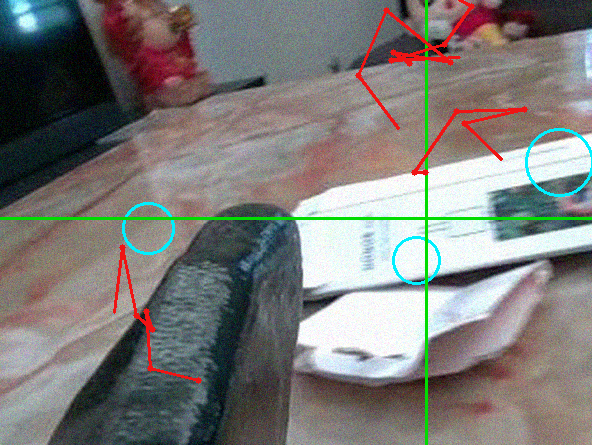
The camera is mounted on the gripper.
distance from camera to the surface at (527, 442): 236 mm
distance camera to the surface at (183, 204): 617 mm
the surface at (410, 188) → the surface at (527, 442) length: 185 mm
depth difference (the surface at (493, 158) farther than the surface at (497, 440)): 165 mm
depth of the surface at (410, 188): 395 mm
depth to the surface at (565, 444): 230 mm
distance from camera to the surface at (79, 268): 534 mm
